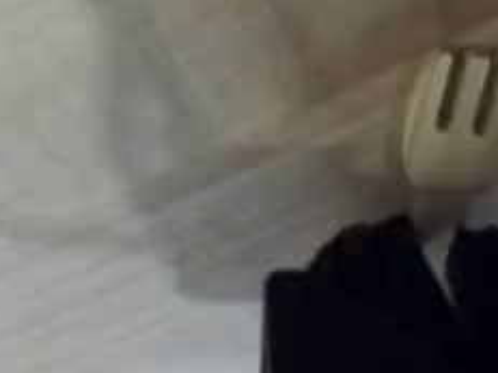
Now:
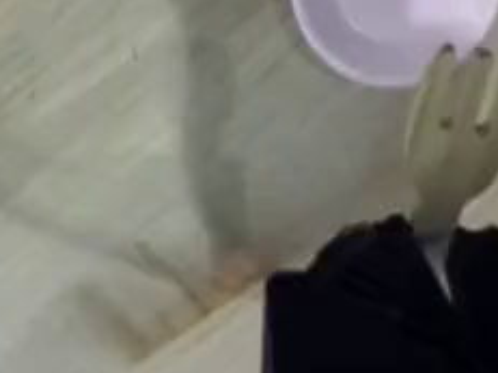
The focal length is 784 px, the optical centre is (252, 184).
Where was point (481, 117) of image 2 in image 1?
moved
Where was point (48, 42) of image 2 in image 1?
out of view
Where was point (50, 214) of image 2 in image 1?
out of view
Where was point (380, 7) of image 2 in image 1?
out of view
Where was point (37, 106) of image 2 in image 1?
out of view
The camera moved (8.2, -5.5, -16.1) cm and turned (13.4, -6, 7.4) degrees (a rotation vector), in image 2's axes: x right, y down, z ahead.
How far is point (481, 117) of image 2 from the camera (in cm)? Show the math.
Match in image 1: it moved, so can't triangulate
Depth by eye: about 19.5 cm
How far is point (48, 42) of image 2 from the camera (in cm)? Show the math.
Match in image 1: out of view, so can't triangulate
Depth by eye: about 29.3 cm
